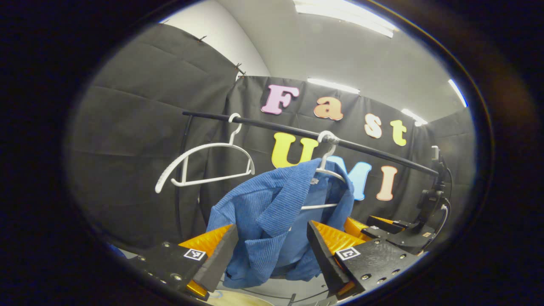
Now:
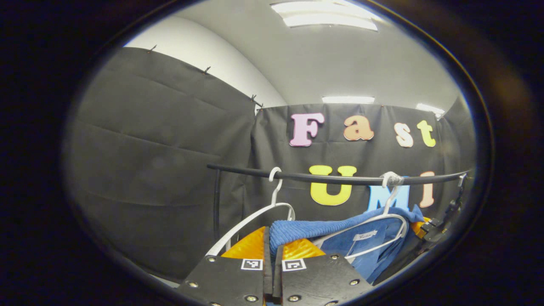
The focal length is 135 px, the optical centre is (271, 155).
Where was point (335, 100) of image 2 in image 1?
[316, 82]
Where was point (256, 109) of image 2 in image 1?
[238, 75]
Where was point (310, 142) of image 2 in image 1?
[280, 111]
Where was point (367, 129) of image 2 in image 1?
[337, 111]
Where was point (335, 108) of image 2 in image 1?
[313, 87]
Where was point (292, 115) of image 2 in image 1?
[270, 85]
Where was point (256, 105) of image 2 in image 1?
[239, 72]
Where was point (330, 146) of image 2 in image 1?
[299, 118]
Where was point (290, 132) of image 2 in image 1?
[263, 100]
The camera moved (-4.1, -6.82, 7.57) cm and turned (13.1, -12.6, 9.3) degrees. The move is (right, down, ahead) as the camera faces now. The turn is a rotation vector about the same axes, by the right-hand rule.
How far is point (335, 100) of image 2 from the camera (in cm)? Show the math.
Same point in image 1: (316, 82)
Lens distortion: too large to triangulate
Depth ≈ 258.6 cm
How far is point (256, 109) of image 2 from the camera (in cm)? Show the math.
Same point in image 1: (238, 75)
Lens distortion: too large to triangulate
Depth ≈ 135.9 cm
